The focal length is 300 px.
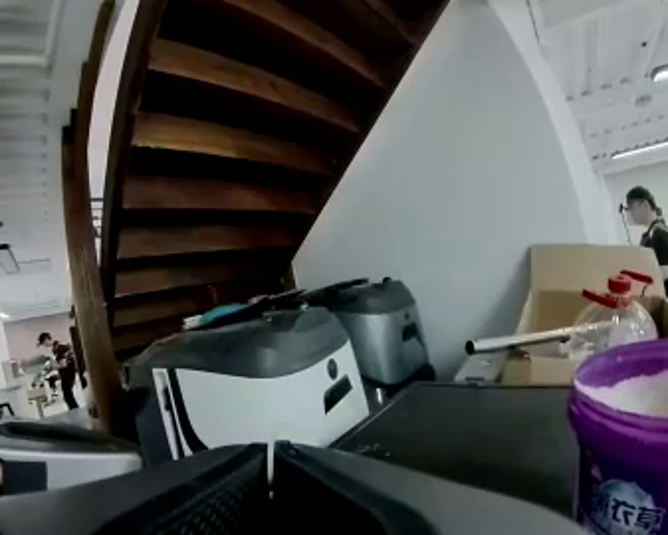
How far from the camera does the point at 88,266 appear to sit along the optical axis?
118.9 centimetres

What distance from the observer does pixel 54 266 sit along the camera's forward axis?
2.610 metres

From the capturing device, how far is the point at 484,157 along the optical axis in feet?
4.548

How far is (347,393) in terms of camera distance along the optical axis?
769 mm

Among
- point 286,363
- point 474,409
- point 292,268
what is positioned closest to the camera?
point 474,409

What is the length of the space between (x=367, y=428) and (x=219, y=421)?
0.322 m

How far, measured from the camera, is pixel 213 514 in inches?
2.46

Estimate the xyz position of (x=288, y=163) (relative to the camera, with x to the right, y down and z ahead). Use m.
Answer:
(-0.220, -0.536, 1.495)

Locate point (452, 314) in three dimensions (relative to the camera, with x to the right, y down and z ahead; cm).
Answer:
(62.7, 23.4, 155.6)

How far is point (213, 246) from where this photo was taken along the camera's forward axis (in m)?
1.552

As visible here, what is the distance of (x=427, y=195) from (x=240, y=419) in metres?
1.389

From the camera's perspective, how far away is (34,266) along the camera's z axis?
242.2cm

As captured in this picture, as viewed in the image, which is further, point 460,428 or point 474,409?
point 474,409

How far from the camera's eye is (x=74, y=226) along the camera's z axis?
1.164m

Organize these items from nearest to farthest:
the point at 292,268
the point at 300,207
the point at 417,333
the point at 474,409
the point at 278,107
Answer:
the point at 474,409
the point at 278,107
the point at 417,333
the point at 300,207
the point at 292,268

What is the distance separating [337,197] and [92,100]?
4.590ft

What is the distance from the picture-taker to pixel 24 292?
7.531 ft

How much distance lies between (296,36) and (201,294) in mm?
1528

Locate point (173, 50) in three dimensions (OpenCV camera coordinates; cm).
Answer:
(-50.9, -76.7, 82.3)

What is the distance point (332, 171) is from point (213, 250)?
0.837m

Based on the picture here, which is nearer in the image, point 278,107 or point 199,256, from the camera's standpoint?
point 278,107

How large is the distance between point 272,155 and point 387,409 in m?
1.241

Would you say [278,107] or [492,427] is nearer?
[492,427]
